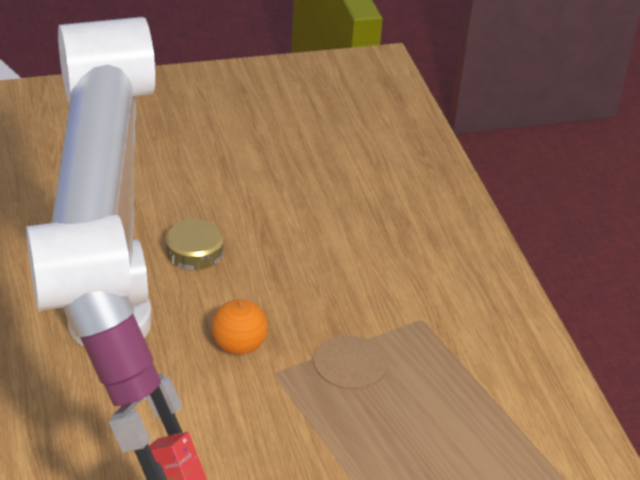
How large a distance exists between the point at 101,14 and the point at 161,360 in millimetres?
2426

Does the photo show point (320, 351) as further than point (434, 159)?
No

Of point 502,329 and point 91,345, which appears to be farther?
point 502,329

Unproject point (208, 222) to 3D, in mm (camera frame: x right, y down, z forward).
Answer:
(-166, -26, 2076)

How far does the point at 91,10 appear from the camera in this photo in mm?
4149

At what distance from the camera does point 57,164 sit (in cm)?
222.0

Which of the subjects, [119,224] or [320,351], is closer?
[119,224]

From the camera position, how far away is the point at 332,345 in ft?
6.34

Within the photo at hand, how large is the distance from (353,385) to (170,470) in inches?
17.31

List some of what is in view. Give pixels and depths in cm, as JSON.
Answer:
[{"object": "can", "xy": [194, 244], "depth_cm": 203.5}]

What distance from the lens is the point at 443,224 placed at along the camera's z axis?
2161 mm

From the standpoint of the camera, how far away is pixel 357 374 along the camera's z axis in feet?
6.21

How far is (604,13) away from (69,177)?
244.4 cm

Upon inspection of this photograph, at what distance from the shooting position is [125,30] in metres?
1.54

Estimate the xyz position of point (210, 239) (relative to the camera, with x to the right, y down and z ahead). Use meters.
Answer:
(-0.160, -0.001, 2.046)

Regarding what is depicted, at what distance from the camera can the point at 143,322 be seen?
1.91m

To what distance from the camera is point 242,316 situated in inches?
73.79

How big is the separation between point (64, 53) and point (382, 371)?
64.2cm
